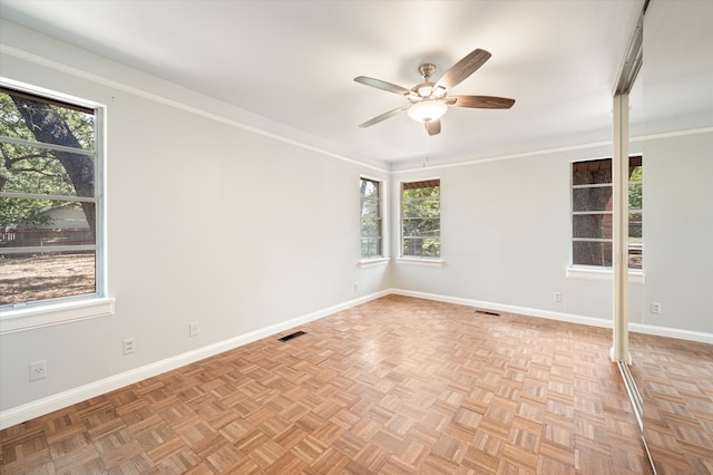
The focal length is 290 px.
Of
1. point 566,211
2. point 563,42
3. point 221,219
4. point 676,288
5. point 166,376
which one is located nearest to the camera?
point 676,288

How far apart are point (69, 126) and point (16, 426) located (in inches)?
83.5

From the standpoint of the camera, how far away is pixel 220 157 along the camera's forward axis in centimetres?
308

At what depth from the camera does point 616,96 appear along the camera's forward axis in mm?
2719

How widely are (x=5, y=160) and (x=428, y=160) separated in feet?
16.6

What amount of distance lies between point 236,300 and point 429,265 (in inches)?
134

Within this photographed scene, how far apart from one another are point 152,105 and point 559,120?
4388mm

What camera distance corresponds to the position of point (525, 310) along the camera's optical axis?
4410mm

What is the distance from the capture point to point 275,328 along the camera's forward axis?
364 cm

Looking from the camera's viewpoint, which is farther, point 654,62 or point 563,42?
point 563,42

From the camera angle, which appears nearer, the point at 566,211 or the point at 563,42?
the point at 563,42

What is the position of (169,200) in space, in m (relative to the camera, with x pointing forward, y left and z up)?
(2.68, 1.72, 0.34)

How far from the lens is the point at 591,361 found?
283cm

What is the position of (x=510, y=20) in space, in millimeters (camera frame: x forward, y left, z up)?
(1858, -983, 1381)

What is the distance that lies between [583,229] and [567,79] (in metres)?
2.32

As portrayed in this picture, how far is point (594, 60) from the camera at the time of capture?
90.6 inches

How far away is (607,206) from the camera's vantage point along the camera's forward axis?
388cm

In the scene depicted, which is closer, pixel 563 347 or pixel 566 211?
pixel 563 347

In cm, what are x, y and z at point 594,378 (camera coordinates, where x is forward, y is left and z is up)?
(251, -205, -121)

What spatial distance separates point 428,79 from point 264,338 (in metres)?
3.22

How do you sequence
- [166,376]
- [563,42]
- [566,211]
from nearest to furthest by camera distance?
[563,42] → [166,376] → [566,211]

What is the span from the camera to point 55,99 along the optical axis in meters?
2.17

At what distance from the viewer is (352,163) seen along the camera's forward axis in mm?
4922
